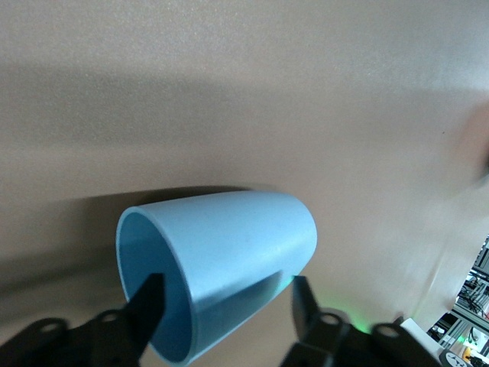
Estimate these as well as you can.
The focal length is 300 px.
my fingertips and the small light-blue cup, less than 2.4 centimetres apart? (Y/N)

N

